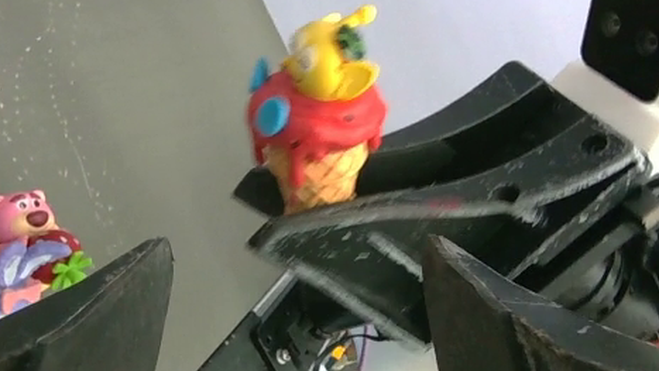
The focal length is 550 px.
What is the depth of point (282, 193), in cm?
17.5
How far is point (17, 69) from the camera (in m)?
0.383
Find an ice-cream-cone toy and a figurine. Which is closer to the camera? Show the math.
Ice-cream-cone toy: at (316, 112), depth ~ 15.0 cm
Figurine: at (9, 217), depth ~ 30.7 cm
Compare the depths: 15.0 < 30.7
Answer: ice-cream-cone toy
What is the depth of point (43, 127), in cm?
38.4
